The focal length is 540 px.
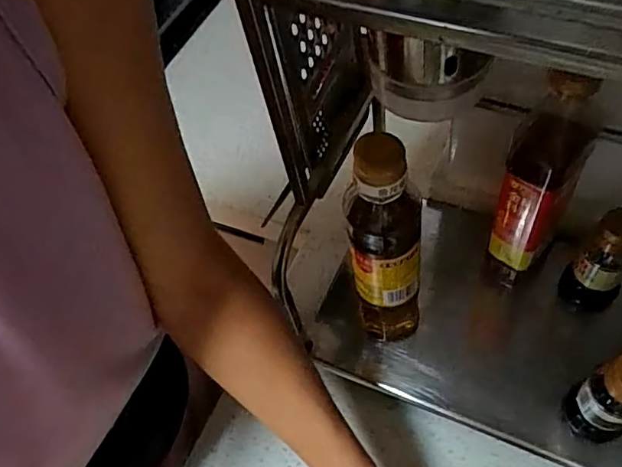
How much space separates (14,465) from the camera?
0.29 metres

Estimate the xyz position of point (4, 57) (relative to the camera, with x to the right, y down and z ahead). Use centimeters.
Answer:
(-9.0, -5.1, 17.8)

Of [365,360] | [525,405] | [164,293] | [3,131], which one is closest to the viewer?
[3,131]

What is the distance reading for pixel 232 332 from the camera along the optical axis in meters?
0.36

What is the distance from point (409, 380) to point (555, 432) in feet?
0.43

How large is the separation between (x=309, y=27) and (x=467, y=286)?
29.4cm

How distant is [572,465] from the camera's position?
0.41m

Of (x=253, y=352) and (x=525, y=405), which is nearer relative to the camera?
(x=253, y=352)

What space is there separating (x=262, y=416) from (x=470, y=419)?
0.19 metres

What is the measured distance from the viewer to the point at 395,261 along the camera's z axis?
0.38 meters

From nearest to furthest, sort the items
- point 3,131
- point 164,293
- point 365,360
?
point 3,131
point 164,293
point 365,360

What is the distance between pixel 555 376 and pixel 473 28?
0.35 m

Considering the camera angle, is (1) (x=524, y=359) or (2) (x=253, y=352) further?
(1) (x=524, y=359)

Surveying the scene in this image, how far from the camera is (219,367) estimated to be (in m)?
0.38

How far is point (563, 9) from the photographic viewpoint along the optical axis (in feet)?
0.67

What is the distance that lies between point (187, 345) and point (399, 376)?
0.658 ft

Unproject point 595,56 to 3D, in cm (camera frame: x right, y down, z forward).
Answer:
(11.3, -6.9, 21.0)

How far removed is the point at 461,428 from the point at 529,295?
0.15 m

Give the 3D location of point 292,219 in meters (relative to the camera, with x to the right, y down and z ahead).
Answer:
(-0.012, -0.009, 0.424)

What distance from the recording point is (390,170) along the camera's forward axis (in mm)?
331

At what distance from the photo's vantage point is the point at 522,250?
0.47 metres

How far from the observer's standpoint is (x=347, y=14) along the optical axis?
264 millimetres

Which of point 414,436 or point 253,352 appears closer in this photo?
point 253,352
